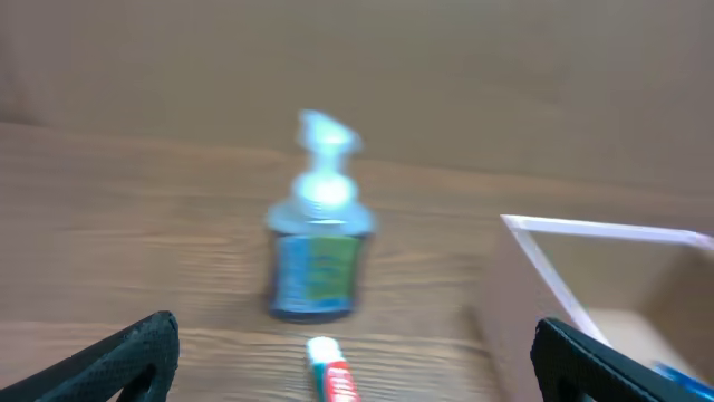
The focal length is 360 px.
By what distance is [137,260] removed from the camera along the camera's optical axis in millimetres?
347

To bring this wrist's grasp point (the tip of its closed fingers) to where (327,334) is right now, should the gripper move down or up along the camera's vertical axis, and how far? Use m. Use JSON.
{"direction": "down", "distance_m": 0.077}

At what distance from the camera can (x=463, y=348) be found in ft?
1.016

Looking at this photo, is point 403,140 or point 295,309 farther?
point 403,140

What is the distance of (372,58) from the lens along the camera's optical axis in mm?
541

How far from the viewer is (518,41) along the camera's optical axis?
54.3 centimetres

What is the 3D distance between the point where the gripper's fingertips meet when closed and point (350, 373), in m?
0.205

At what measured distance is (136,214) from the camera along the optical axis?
0.409 meters

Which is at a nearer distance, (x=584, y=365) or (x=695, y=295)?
(x=584, y=365)

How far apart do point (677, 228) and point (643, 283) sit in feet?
0.967

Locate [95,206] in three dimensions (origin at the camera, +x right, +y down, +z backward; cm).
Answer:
(-30.3, 0.4, -41.3)

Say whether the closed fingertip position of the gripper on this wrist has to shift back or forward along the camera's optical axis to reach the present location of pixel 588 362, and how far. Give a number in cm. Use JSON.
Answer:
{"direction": "back", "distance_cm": 2.2}

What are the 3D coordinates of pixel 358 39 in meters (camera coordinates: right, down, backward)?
(0.000, -0.237, -0.526)

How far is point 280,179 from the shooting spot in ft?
1.729

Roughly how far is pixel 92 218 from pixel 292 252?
273mm

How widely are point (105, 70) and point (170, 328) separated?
22.96 inches

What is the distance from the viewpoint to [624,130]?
63.1 centimetres

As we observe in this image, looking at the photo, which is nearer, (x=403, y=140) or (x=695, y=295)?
(x=695, y=295)

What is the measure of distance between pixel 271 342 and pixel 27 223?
11.77 inches

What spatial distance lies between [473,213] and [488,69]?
23.1 cm

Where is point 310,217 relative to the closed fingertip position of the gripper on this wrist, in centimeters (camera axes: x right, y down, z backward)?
(-3.4, -2.3, -16.6)

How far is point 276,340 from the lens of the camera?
0.292 m

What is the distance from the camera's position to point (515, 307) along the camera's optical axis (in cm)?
28.1

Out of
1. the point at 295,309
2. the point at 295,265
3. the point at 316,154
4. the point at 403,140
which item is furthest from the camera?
the point at 403,140

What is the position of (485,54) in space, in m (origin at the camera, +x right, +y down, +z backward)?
(0.194, -0.226, -0.549)

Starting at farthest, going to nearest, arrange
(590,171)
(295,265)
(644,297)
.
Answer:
(590,171) → (644,297) → (295,265)

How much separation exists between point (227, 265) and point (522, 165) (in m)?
0.536
